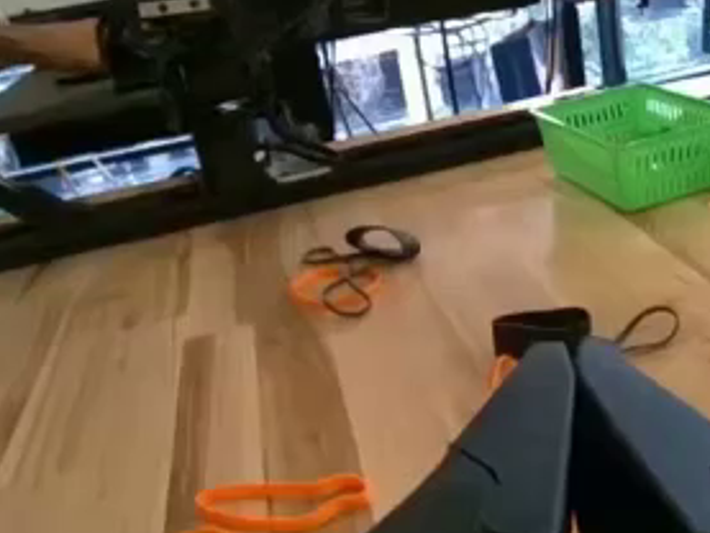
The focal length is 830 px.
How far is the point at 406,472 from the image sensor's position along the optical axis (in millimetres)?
379

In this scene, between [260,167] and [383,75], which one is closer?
[260,167]

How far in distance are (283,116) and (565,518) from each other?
71.4 centimetres

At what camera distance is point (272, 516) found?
37.4 cm

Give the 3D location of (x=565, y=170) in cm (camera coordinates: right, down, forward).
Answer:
(17.2, -7.8, 66.2)

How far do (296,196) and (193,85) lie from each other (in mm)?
133

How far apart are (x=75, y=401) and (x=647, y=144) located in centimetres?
39.6

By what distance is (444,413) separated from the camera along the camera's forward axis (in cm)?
41.3

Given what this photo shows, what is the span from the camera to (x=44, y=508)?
16.52 inches

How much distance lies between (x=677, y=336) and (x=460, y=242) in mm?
211

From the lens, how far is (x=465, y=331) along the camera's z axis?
1.580 ft

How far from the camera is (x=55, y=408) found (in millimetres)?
508

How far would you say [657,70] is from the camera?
3.235 metres

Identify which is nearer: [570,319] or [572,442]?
[572,442]

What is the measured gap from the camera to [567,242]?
0.566 meters

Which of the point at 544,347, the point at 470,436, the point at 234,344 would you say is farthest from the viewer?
the point at 234,344

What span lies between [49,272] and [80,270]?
27mm

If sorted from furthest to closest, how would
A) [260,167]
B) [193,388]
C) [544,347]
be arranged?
[260,167], [193,388], [544,347]

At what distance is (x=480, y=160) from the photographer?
0.772 metres

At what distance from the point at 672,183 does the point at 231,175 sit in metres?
0.372

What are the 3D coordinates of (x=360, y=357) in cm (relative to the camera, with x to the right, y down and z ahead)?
(0.5, 5.1, 48.4)

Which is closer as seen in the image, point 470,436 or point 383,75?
point 470,436

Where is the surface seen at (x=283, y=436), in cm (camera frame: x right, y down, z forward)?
(-3.3, 8.4, 42.8)
